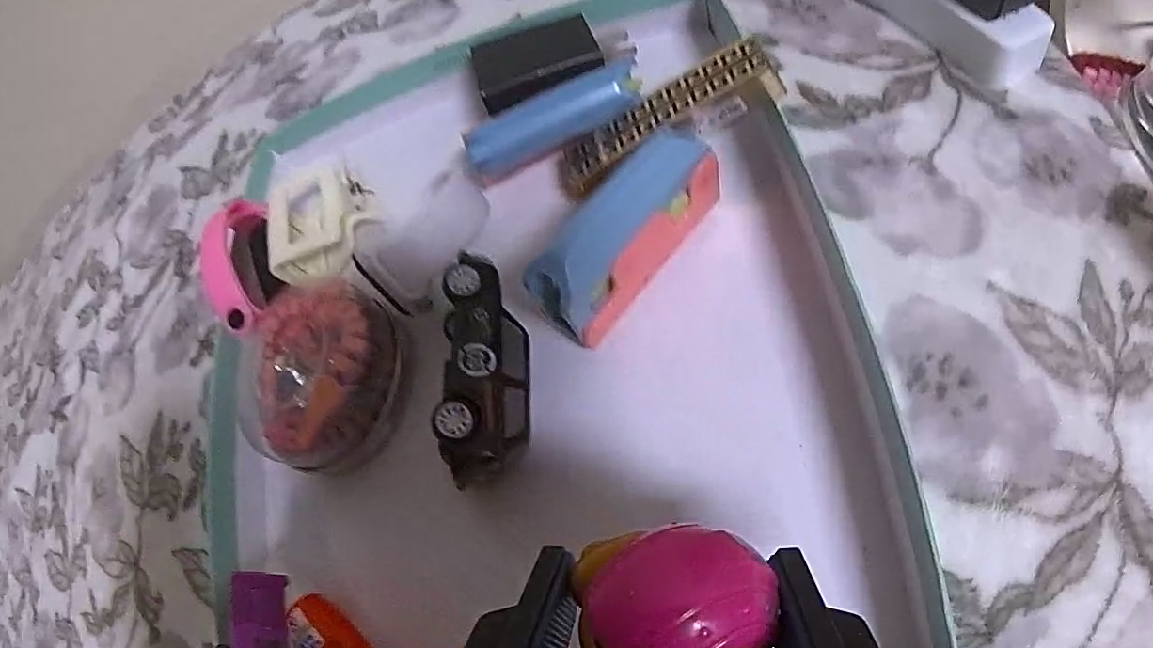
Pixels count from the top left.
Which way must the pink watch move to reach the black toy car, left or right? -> Right
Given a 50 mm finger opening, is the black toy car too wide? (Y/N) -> N
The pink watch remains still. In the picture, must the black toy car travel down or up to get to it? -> Up
